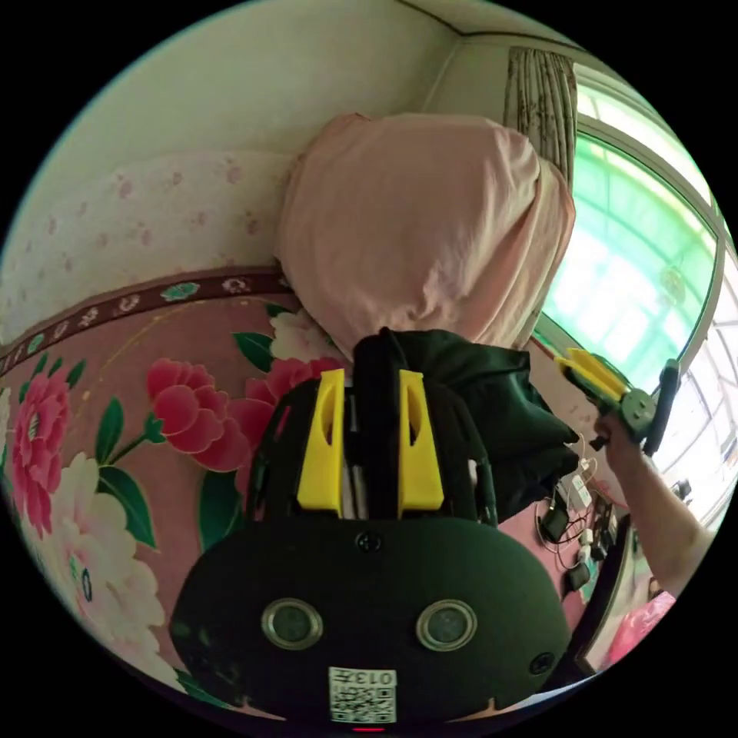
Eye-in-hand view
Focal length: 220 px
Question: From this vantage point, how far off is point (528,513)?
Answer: It's about 34.6 cm away.

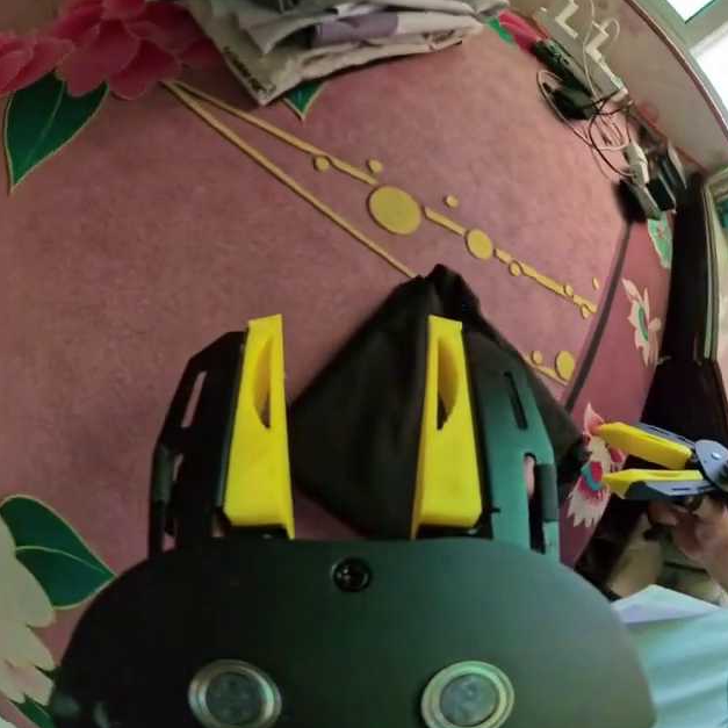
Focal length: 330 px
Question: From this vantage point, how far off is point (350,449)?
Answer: It's about 23.5 cm away.

